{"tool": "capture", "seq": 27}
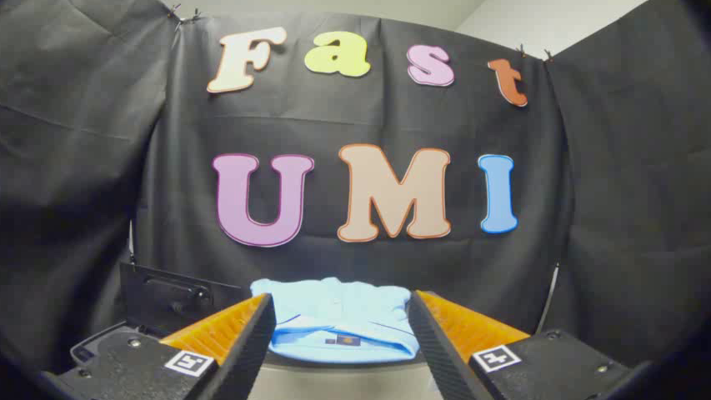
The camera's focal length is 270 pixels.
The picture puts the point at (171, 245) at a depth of 62cm.
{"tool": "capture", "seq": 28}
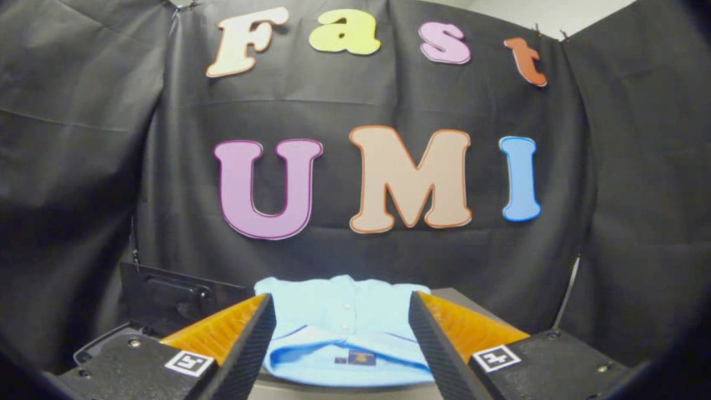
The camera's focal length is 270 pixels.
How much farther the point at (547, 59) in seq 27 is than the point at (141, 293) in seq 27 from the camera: 42cm.
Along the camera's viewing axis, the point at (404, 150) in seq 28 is 65cm out.
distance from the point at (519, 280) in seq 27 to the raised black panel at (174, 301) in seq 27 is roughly 93cm
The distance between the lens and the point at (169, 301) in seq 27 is 44cm.
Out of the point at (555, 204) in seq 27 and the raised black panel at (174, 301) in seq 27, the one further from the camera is the point at (555, 204) in seq 27.
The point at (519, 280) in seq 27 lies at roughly 72cm from the camera.
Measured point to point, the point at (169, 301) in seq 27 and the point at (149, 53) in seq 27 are 85cm apart.
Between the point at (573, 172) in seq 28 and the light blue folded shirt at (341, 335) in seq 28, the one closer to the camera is the light blue folded shirt at (341, 335) in seq 28.
